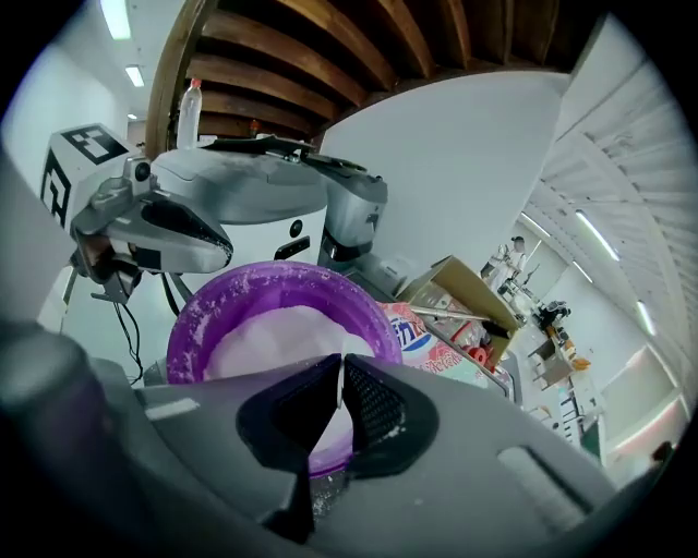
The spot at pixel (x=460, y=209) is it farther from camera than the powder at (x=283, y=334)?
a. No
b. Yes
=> b
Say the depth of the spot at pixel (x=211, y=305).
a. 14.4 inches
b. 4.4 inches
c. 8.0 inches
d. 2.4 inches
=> b
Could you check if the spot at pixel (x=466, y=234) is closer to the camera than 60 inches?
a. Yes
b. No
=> a
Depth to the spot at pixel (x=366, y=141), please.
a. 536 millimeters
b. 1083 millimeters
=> b
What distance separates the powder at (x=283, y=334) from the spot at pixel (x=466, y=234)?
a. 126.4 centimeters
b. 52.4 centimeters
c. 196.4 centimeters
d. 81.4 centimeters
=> a
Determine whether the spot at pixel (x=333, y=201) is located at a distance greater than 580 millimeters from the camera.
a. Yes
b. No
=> a
